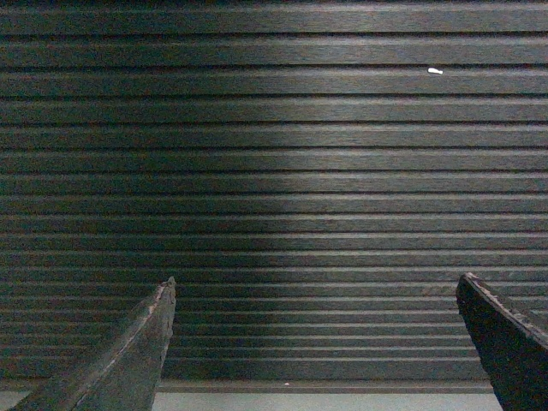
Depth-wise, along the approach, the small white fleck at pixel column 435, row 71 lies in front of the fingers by 0.22 m.
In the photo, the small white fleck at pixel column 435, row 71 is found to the right of the gripper.
